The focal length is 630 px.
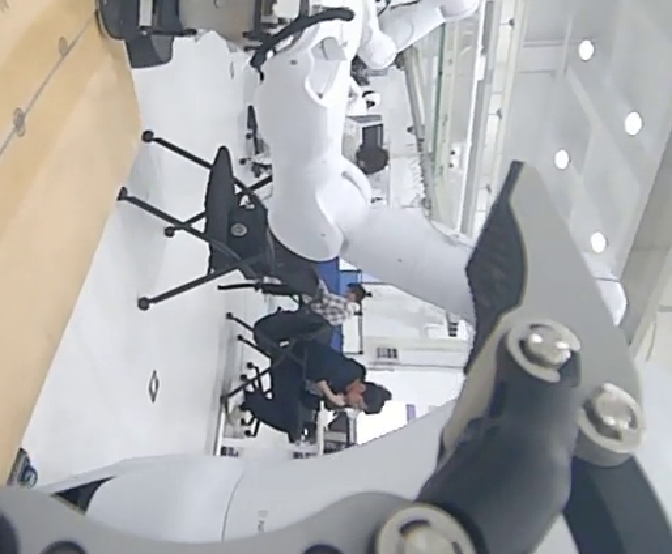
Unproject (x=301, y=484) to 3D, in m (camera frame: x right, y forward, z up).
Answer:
(-0.036, 0.651, -0.193)

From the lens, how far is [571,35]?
6.774 meters

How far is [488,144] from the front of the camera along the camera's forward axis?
721.6 centimetres

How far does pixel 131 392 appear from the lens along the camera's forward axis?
9.630 feet

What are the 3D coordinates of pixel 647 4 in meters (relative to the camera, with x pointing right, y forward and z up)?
(2.926, 6.104, 2.538)

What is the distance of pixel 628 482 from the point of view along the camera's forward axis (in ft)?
0.298

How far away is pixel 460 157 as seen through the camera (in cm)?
719.1

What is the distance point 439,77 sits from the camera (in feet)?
21.900

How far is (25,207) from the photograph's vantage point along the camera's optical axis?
283 mm

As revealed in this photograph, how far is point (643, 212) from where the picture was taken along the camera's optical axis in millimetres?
6714

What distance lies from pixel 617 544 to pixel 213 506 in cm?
62.8

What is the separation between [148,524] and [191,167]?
2945 millimetres

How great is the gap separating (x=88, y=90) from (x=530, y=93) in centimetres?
754.3

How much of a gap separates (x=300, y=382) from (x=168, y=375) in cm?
146.8

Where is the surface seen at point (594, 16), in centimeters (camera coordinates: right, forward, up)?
(265.1, 662.9, 265.5)

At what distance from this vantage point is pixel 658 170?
6452 millimetres

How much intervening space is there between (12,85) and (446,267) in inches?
21.76
